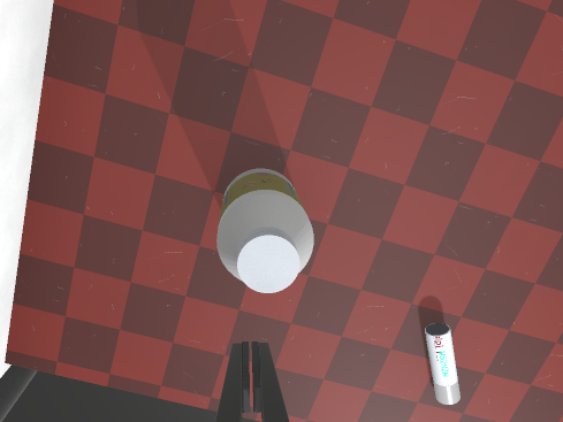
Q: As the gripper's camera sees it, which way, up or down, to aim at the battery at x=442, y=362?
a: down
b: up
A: a: down
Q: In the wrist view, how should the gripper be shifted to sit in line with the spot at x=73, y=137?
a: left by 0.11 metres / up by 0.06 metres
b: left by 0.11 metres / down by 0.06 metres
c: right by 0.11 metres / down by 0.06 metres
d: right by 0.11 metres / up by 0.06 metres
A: a: left by 0.11 metres / up by 0.06 metres
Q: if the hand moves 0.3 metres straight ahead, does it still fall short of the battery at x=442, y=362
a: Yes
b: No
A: b: No
